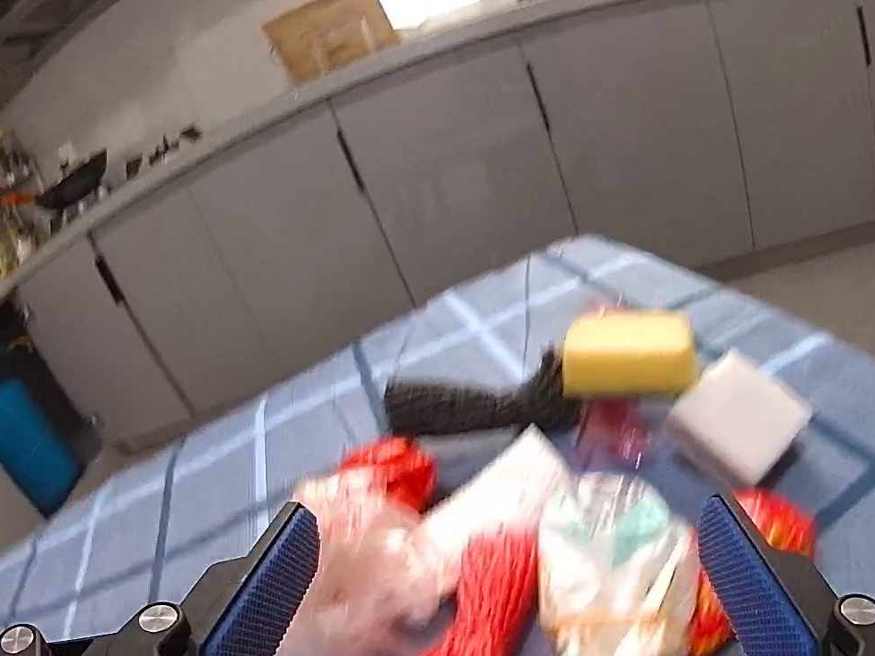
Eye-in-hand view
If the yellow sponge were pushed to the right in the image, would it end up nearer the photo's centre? No
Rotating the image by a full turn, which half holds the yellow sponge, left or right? Right
